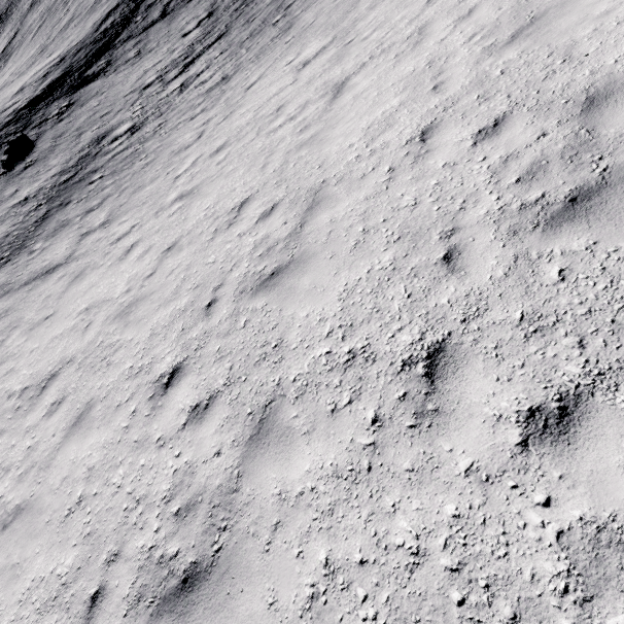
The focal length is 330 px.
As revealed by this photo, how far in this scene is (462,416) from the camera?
3061mm

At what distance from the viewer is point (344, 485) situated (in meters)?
3.25

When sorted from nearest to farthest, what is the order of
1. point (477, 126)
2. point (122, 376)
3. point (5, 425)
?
1. point (477, 126)
2. point (122, 376)
3. point (5, 425)

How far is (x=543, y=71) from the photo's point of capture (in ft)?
16.4

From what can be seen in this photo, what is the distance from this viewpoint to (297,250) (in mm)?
5757

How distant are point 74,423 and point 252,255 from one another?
14.8 feet

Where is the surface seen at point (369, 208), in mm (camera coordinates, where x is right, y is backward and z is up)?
(921, -5384, 1681)

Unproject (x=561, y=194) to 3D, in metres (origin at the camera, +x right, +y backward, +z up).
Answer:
(2.81, -3.78, 1.33)

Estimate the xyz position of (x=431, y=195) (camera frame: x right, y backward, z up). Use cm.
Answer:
(173, -482, 169)

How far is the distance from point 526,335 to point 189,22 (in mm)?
27523

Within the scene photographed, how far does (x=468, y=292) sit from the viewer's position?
3702 mm

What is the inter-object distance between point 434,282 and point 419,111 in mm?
3970

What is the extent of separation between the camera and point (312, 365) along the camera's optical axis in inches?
167

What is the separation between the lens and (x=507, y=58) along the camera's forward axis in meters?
5.60

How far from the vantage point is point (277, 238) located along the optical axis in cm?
625

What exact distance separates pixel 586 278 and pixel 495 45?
17.3 ft

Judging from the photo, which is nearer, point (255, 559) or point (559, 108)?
point (255, 559)

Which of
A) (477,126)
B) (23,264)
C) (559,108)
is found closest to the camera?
(559,108)

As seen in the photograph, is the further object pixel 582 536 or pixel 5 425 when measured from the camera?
pixel 5 425

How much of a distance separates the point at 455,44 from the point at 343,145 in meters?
2.91

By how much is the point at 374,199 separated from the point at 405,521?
14.7 ft

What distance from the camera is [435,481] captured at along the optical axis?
9.50 feet
